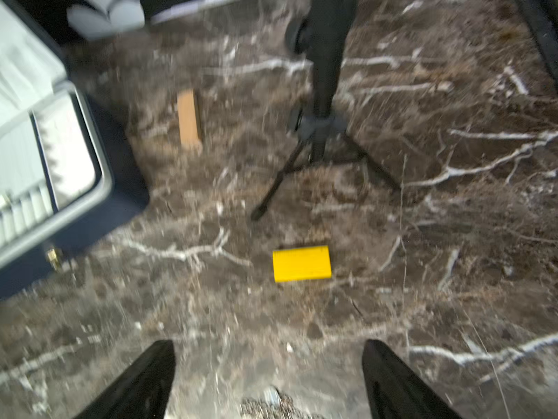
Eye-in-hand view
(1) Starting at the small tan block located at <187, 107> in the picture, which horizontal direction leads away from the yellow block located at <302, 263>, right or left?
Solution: left
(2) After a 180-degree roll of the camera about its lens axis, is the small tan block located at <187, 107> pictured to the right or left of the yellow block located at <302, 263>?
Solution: right
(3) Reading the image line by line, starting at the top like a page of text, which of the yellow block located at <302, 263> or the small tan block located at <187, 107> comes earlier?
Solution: the small tan block
